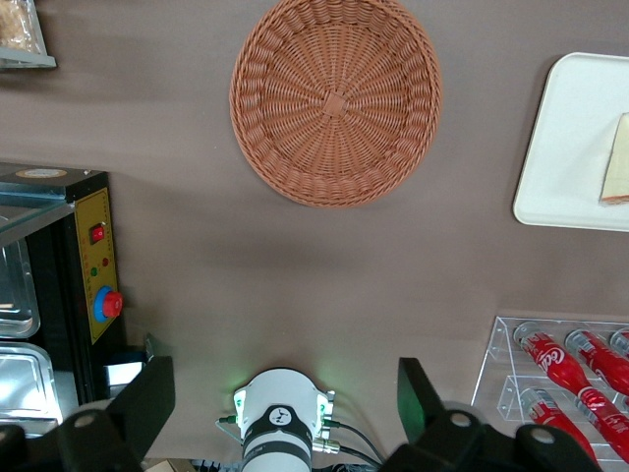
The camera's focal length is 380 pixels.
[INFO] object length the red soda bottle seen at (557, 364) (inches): 5.9
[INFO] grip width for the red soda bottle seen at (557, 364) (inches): 1.9
